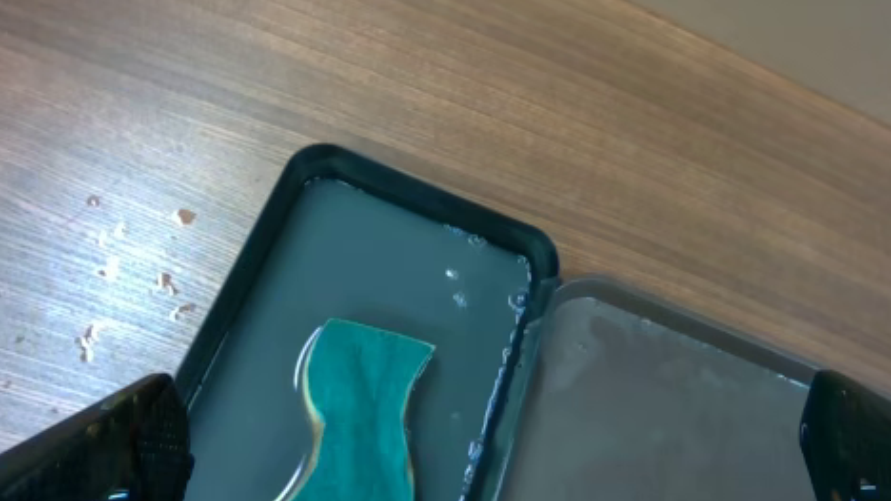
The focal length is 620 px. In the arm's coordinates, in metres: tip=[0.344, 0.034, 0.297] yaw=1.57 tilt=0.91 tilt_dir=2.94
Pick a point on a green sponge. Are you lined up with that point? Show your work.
Green sponge: pixel (353, 490)
Going straight down, the gripper lands at: (367, 448)
Offset right in the picture: about -0.006 m
Offset up in the picture: about -0.022 m
Picture right, in the arm's axes = (cos(yaw), sin(yaw)) = (cos(1.57), sin(1.57)) = (0.001, 1.000)
Picture up, in the arm's axes = (-sin(yaw), cos(yaw)) = (-1.000, 0.001)
Move = offset right * picture right + offset up * picture up = -0.006 * (0.001, 1.000) + (-0.022) * (-1.000, 0.001) = (0.022, -0.006) m
Goal = tip + move = (0.344, 0.034) + (0.022, -0.006) = (0.366, 0.028) m
Length of the move = sqrt(0.022^2 + (-0.006)^2) = 0.023 m
Lined up (within 0.02 m)? 0.023 >= 0.02, so no
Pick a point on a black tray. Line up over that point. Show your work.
Black tray: pixel (377, 252)
Going straight down, the gripper lands at: (367, 448)
Offset right in the picture: about -0.003 m
Offset up in the picture: about 0.122 m
Picture right, in the arm's axes = (cos(yaw), sin(yaw)) = (cos(1.57), sin(1.57)) = (0.001, 1.000)
Picture up, in the arm's axes = (-sin(yaw), cos(yaw)) = (-1.000, 0.001)
Move = offset right * picture right + offset up * picture up = -0.003 * (0.001, 1.000) + 0.122 * (-1.000, 0.001) = (-0.122, -0.003) m
Goal = tip + move = (0.344, 0.034) + (-0.122, -0.003) = (0.222, 0.031) m
Length of the move = sqrt((-0.122)^2 + (-0.003)^2) = 0.122 m
Lined up to begin with (within 0.02 m)? 0.122 >= 0.02, so no
